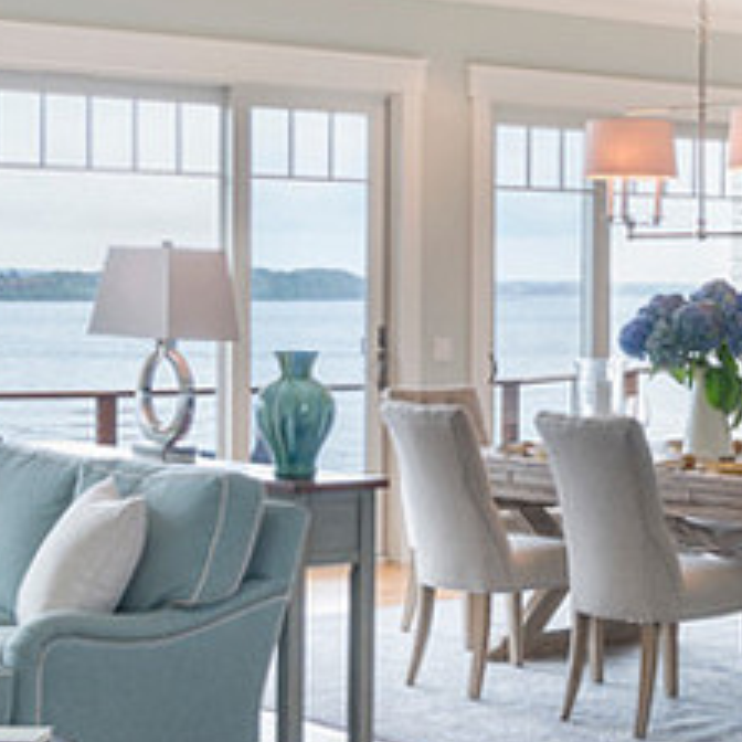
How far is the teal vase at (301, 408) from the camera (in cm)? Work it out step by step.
Edge pixels: (295, 350), (295, 482)
Physical size ≈ 33.9 cm
Apparent size = 482 - 350 = 132 px
Focal length ≈ 2190 px
Distance from the camera = focal length * physical size / apparent size = 2190 * 33.9 / 132 = 562.4 cm
